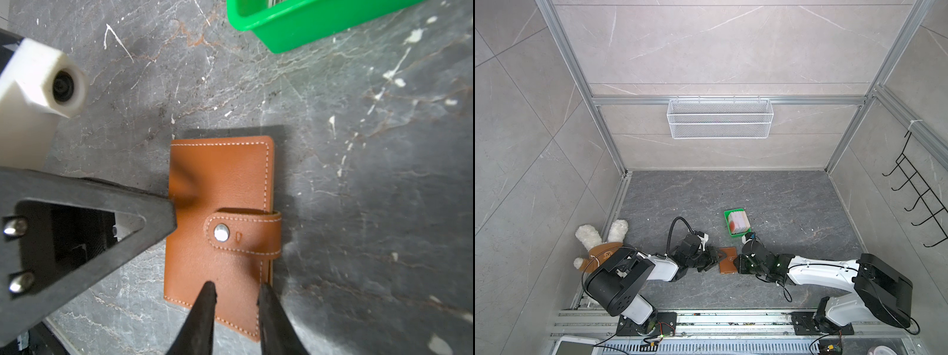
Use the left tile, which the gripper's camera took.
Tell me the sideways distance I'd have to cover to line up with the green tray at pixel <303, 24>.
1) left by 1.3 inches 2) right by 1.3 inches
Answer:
2
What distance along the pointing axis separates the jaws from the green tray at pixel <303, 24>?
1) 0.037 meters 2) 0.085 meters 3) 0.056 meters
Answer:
3
